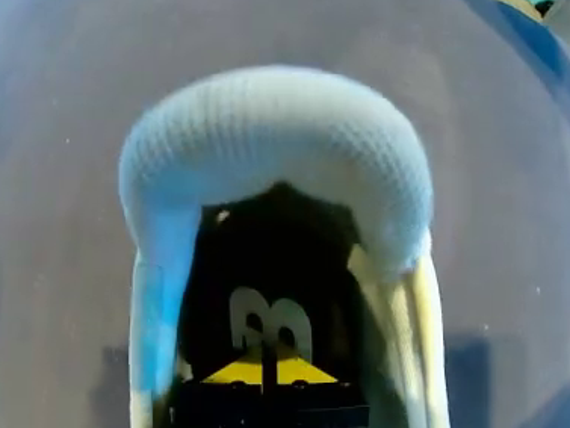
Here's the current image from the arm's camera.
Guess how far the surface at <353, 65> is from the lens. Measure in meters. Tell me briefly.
I'd say 0.177 meters.
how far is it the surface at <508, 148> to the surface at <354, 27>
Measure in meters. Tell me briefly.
Just about 0.131 meters.
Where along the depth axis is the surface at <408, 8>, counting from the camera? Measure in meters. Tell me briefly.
About 0.195 meters.
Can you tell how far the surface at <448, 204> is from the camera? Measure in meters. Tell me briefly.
0.161 meters from the camera.
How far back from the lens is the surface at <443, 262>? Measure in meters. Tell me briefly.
About 0.154 meters.
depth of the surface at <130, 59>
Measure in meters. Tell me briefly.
It's about 0.171 meters away.
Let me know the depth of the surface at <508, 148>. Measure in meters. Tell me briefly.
The surface at <508, 148> sits about 0.173 meters away.
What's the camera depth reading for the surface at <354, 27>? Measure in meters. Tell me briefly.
Roughly 0.185 meters from the viewpoint.
